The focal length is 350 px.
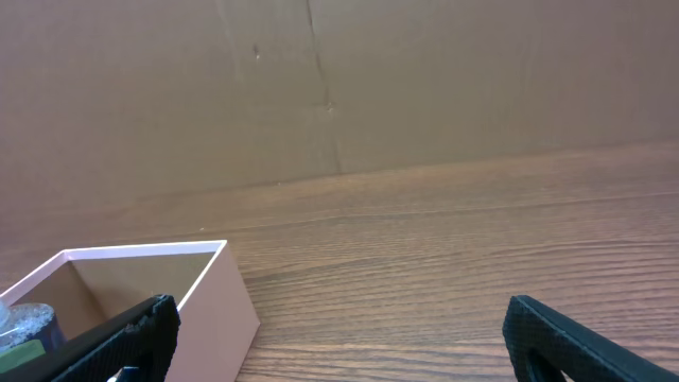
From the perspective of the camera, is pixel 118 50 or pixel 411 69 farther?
pixel 118 50

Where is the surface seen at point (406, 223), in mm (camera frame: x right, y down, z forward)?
(95, 45, 465)

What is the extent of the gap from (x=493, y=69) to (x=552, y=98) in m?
0.106

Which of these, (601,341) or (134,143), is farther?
(134,143)

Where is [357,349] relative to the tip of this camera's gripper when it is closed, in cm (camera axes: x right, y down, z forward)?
(1.8, 10.6, 20.7)

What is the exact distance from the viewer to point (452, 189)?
0.527m

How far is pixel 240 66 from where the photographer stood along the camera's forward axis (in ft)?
1.893

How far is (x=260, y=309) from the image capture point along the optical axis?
36.8 centimetres

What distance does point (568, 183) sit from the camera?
0.483 meters

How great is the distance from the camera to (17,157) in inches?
28.37

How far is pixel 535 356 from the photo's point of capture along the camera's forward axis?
3.18 inches

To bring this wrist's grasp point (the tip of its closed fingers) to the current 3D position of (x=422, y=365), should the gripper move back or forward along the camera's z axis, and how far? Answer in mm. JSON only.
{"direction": "forward", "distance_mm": 183}

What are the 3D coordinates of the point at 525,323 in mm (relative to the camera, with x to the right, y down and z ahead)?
(47, 33, 85)

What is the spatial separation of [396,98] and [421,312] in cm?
36.3

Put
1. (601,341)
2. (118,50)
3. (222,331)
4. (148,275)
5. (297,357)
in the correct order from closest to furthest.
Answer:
(601,341), (222,331), (297,357), (148,275), (118,50)

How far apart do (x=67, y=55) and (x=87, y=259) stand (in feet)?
1.536

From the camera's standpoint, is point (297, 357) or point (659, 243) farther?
point (659, 243)

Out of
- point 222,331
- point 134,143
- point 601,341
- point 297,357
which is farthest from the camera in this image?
point 134,143

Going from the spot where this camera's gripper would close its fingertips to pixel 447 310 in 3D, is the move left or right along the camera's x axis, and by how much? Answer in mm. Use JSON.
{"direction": "right", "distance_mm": 104}

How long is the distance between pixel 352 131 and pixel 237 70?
0.727 ft

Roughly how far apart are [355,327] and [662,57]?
1.915 feet

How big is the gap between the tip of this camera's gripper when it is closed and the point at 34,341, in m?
0.266

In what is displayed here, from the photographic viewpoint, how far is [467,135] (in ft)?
1.910

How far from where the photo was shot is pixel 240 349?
0.307 metres

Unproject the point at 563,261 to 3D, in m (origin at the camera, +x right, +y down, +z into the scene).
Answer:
(0.234, 0.074, 0.351)

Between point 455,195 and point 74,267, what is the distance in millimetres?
473

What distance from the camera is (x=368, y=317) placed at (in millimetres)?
331
